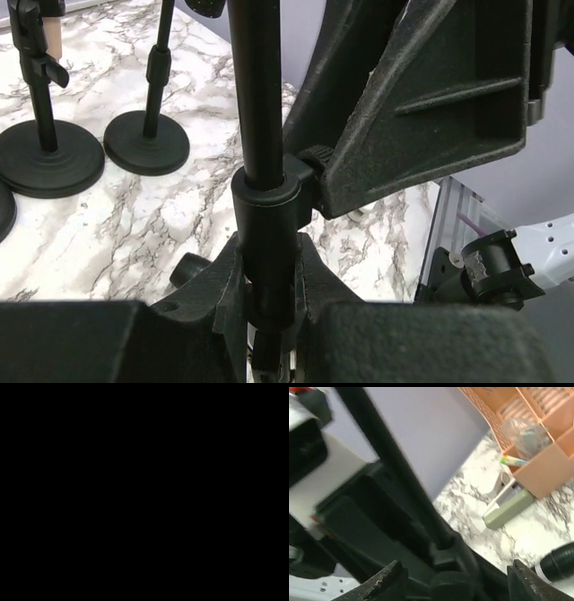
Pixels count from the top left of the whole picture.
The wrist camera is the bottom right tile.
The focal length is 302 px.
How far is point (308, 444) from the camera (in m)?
0.163
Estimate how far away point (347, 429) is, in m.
0.668
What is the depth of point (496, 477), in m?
0.653
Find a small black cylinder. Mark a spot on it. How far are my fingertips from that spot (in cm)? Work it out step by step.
Where the fingertips would meet: at (456, 566), depth ≈ 14.9 cm
Small black cylinder: at (564, 561), depth ≈ 42.0 cm
Ahead = object depth - fingertip depth = 42.0 - 14.9 = 27.1 cm
Right of the fingertips ≈ 14.0 cm
Down from the fingertips ≈ 2.9 cm
Total distance = √(ahead² + right² + down²) = √(27.1² + 14.0² + 2.9²) = 30.6 cm
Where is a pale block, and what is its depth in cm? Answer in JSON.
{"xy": [508, 505], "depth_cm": 55.5}
